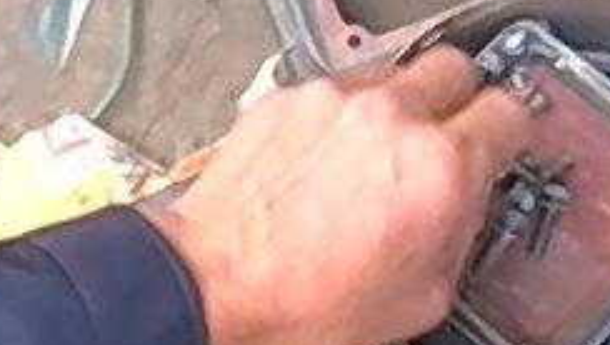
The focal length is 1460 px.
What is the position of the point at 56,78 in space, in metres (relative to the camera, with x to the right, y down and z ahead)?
(-0.112, -0.042, 0.661)

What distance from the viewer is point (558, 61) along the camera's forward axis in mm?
577

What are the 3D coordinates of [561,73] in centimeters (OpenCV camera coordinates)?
(10.2, -3.9, 57.6)

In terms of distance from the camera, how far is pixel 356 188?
0.45 metres

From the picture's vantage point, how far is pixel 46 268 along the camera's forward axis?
41.7cm

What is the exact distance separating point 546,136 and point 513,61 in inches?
1.29

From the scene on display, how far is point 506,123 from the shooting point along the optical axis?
490mm

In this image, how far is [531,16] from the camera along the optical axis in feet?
1.88

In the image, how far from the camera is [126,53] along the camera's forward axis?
0.66m

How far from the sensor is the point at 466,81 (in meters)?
0.50

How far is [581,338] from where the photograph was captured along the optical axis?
21.16 inches

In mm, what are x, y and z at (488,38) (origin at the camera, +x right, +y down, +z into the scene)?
(73, -53, 579)

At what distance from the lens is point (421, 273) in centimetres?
46.9
